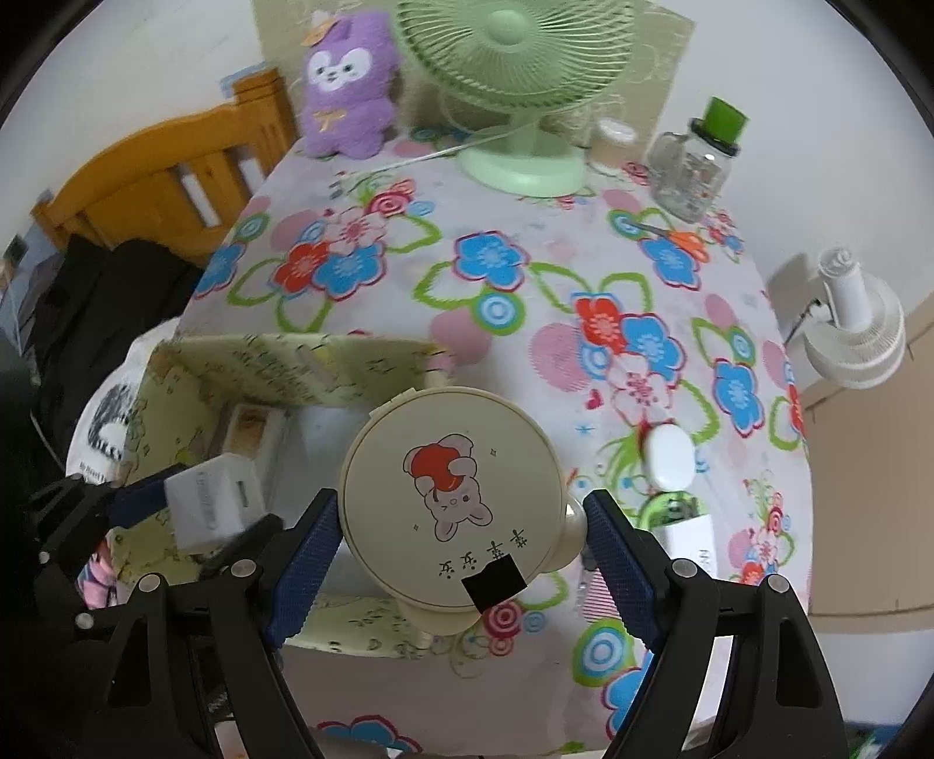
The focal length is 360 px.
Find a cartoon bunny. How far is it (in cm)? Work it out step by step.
Pixel: (442, 467)
Edges: (433, 443), (463, 520)
Size in pixels = sqrt((463 - 433)**2 + (520 - 443)**2) = 83 px
Actual size ~ 2.6 cm
Distance = focal length * actual size / size in pixels = 360 * 2.6 / 83 = 11.3 cm
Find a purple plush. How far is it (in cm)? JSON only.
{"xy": [348, 111], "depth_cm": 32.8}
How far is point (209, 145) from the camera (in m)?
0.380
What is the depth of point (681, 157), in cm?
31.5
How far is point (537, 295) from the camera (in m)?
0.315
